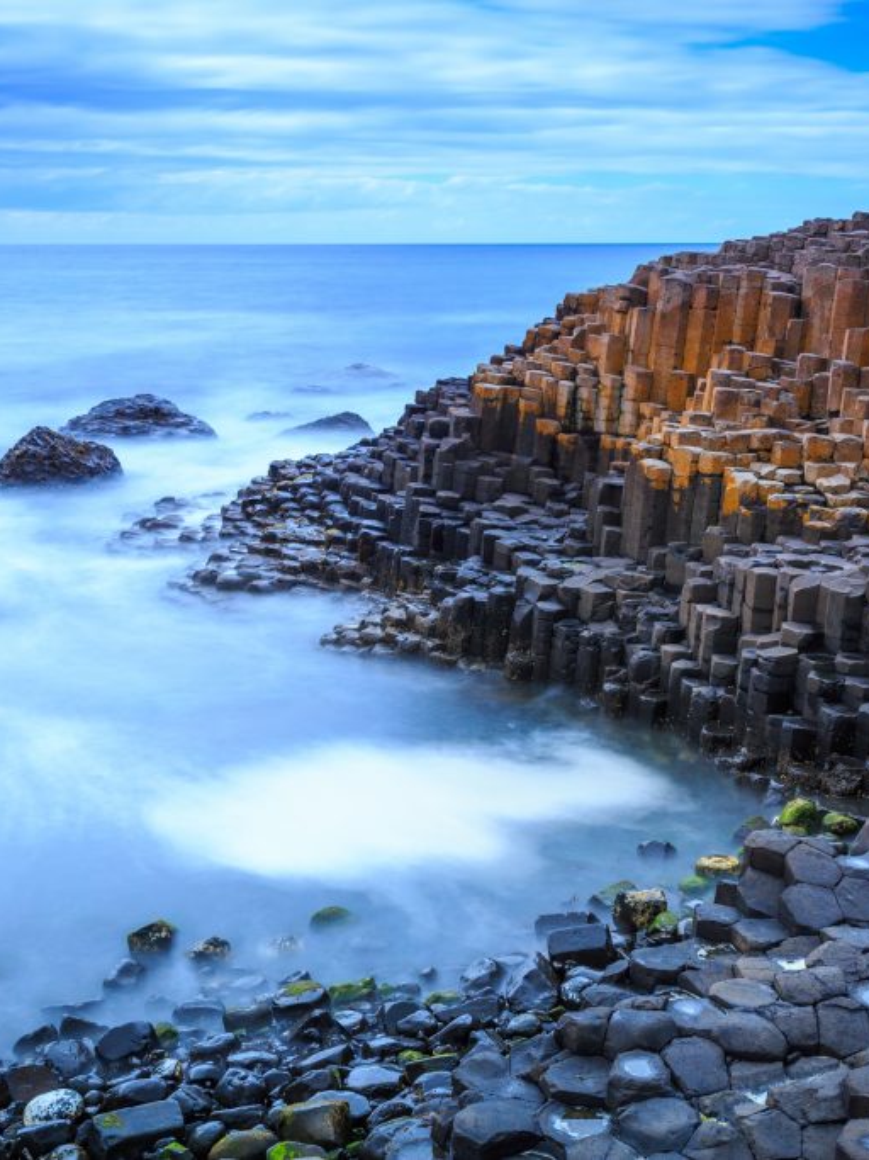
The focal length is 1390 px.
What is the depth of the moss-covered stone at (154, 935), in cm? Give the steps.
Edge pixels: (126, 937), (176, 937)
Real size ≈ 34.8 cm
Size in pixels = 176 − 126 = 50 px
Distance from the camera = focal length × real size / size in pixels = 1390 × 34.8 / 50 = 967.4 cm
